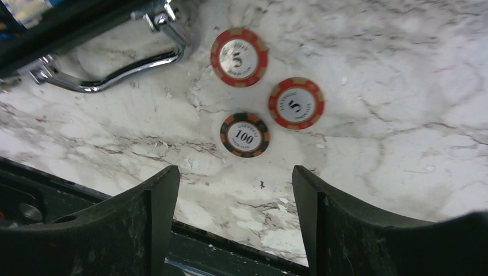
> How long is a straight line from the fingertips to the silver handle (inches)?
~5.9 inches
